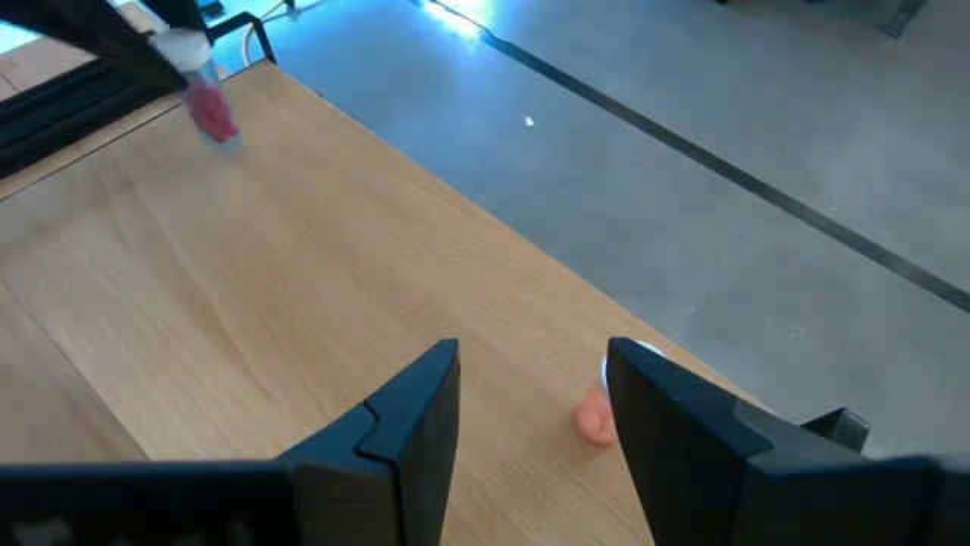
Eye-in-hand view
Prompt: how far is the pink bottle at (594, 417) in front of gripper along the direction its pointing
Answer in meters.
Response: 0.09 meters

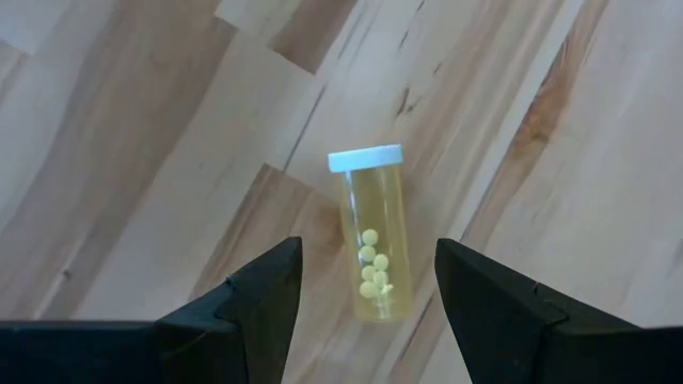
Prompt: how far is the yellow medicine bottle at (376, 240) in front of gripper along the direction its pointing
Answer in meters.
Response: 0.03 meters

